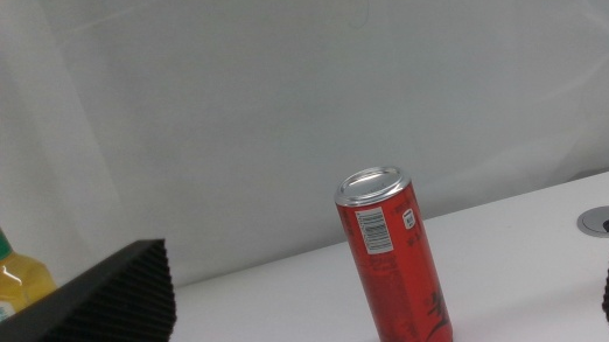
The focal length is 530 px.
Distance from the fingertips to the red can: 23cm.
